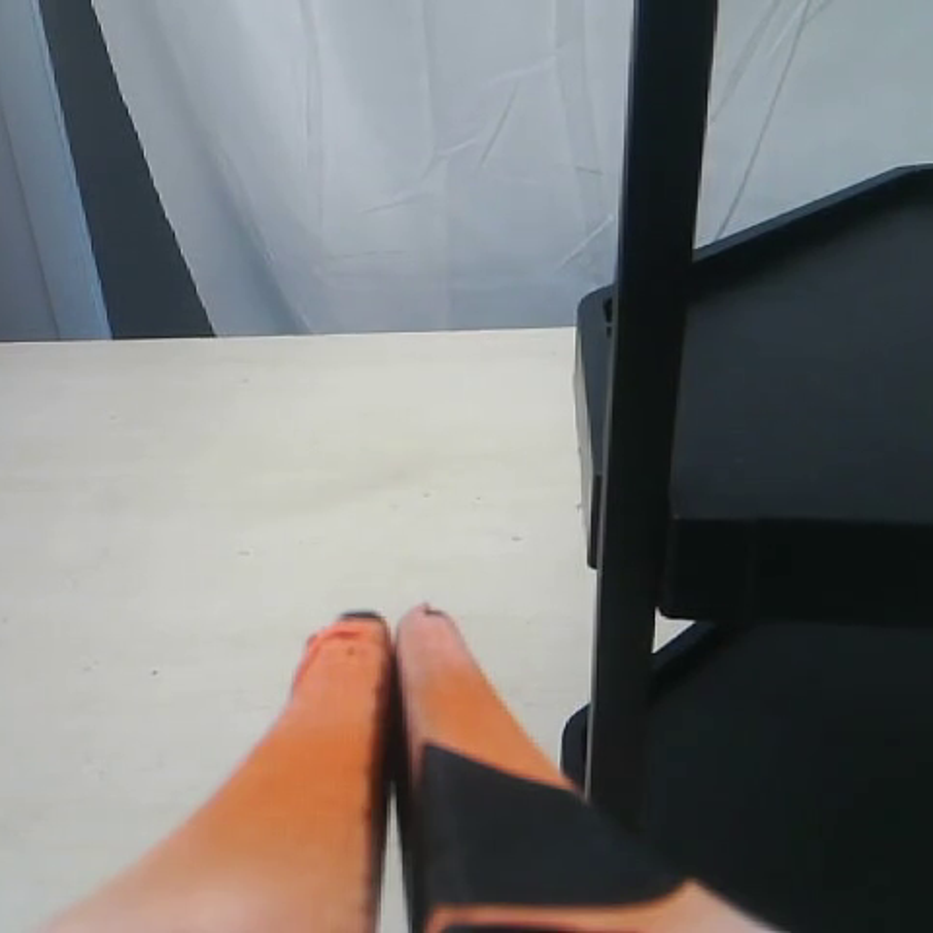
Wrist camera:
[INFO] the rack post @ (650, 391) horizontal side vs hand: Right
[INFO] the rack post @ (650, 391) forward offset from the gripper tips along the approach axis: 3.1in
